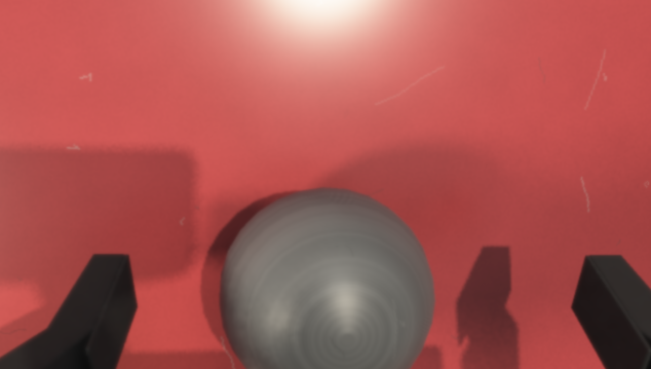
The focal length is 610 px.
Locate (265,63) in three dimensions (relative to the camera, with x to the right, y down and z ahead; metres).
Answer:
(-0.017, -0.034, 0.168)

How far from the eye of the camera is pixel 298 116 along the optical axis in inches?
6.80

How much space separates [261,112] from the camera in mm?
171

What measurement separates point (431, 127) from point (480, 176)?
0.021 metres

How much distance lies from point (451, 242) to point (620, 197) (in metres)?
0.056

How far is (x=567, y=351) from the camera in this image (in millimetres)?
201

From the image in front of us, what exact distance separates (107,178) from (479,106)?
10.8cm

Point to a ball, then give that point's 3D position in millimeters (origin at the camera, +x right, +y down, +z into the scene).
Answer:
(327, 297), at (0, 24, 129)

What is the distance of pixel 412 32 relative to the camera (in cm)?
17.4

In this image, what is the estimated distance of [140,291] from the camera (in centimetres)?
17.4

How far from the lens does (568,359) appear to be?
0.202m

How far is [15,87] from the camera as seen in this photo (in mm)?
159

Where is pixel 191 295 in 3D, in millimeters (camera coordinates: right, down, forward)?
(-39, 32, 177)

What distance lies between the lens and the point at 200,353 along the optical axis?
181 mm
